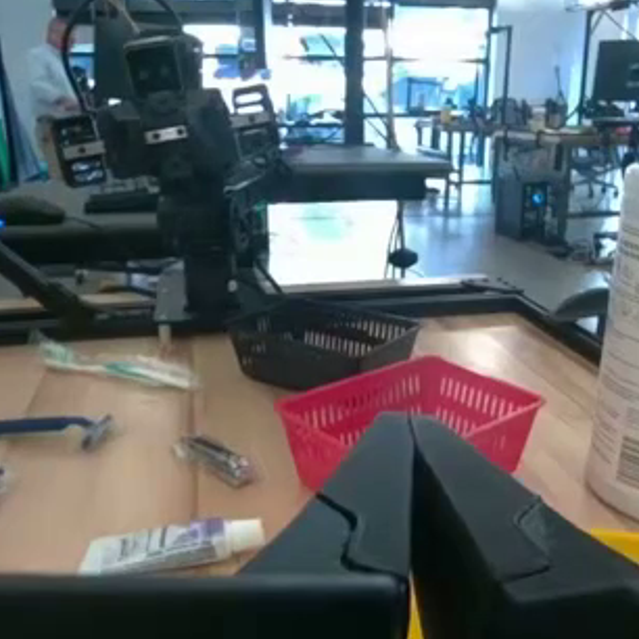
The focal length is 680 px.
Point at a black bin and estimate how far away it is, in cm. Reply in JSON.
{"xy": [308, 360], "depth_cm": 57.3}
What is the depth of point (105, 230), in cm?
102.0
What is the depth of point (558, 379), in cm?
63.4
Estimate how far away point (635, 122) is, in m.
3.97
